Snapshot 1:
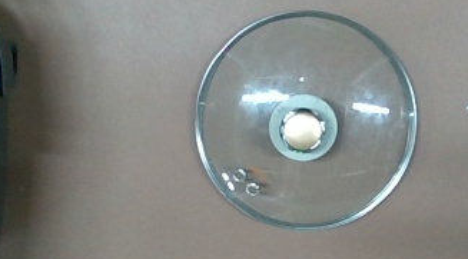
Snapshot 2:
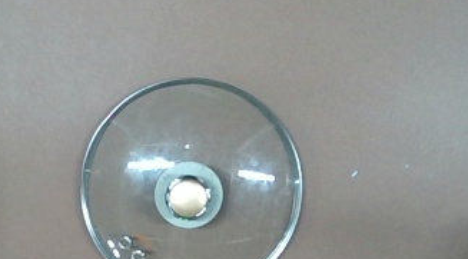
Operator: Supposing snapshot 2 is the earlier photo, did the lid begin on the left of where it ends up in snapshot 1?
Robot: yes
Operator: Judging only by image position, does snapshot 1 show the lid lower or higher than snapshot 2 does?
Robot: higher
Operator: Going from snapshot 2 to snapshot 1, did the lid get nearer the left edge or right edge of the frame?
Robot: right edge
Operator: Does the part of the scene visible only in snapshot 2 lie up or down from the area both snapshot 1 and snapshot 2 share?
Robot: up
